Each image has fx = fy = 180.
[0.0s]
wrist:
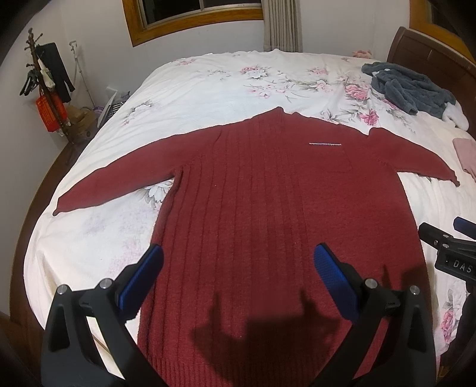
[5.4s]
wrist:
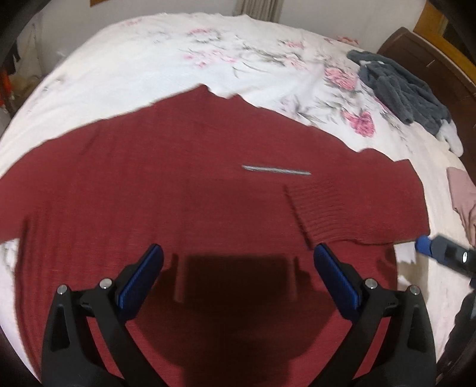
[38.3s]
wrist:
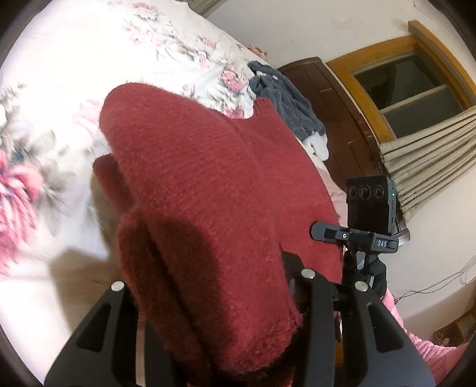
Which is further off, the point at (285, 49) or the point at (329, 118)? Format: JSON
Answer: {"value": "point at (285, 49)"}
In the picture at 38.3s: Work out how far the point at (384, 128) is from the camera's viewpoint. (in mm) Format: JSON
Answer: {"value_mm": 1043}
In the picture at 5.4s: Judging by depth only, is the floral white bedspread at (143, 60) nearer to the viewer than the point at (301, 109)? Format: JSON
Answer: {"value": false}
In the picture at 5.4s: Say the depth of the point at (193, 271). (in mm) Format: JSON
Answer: {"value_mm": 139}
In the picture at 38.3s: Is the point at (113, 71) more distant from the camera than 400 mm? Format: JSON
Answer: {"value": false}
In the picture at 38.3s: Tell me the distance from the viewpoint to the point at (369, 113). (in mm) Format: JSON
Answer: {"value_mm": 1110}
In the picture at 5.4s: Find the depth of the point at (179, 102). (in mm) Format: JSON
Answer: {"value_mm": 220}
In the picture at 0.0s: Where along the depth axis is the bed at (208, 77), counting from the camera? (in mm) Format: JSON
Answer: {"value_mm": 782}
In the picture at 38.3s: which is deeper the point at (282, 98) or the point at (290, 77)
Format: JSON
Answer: {"value": "point at (290, 77)"}
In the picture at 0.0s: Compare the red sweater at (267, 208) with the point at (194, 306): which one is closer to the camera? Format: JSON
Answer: {"value": "point at (194, 306)"}
